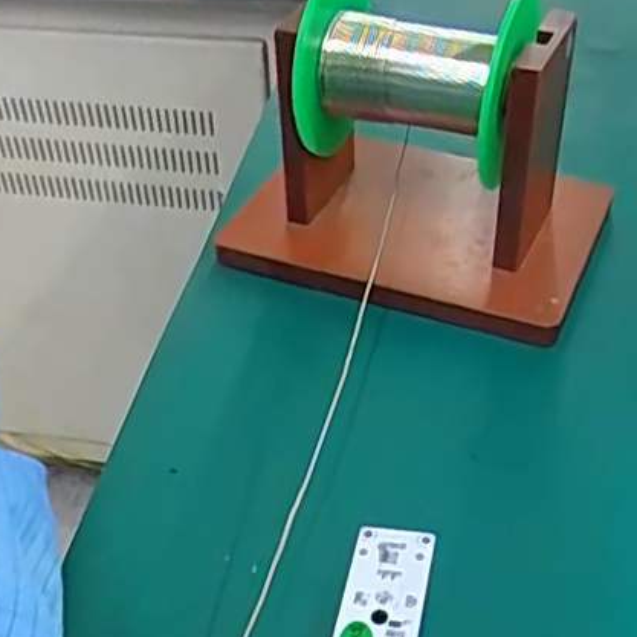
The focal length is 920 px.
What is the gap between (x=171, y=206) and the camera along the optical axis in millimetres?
891

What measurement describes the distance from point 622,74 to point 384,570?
0.411 meters

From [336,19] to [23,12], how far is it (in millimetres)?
545

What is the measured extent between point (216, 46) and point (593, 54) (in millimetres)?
340

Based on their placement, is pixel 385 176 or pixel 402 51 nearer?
pixel 402 51

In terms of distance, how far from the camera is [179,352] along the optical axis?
13.86 inches

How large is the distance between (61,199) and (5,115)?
10.4 cm

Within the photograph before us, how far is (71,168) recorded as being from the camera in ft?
2.947

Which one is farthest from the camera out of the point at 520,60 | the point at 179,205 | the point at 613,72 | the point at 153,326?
the point at 153,326

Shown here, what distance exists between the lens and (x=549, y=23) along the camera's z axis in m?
0.311

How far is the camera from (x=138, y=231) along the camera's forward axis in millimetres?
930

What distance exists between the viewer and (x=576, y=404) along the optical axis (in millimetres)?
310

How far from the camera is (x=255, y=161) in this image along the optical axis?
1.247 feet

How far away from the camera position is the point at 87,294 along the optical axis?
1.013m

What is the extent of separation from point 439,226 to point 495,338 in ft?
0.204

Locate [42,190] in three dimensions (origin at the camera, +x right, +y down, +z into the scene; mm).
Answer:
(-274, -127, 930)

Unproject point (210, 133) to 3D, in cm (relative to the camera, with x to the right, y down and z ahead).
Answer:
(-9.7, -16.5, 83.3)

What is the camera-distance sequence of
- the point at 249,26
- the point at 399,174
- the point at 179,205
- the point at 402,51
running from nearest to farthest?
1. the point at 402,51
2. the point at 399,174
3. the point at 249,26
4. the point at 179,205

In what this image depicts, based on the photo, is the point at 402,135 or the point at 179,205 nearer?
the point at 402,135

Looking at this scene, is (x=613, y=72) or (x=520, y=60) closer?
(x=520, y=60)

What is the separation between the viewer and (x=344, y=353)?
345mm

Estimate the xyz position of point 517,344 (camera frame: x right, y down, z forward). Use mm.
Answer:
(72, 9, 331)

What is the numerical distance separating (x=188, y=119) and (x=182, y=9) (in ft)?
0.351
